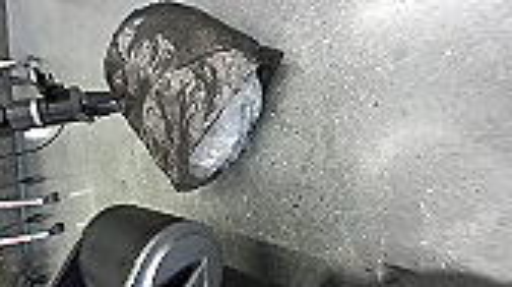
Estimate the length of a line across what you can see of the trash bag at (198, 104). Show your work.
Physical size ≈ 32.3 cm
Opposite edges: (106, 58), (250, 130)
Apparent size = sqrt((250 - 106)^2 + (130 - 58)^2) = 161 px
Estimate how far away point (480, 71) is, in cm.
34.5
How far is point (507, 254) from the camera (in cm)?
33.8
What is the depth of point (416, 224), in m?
0.400
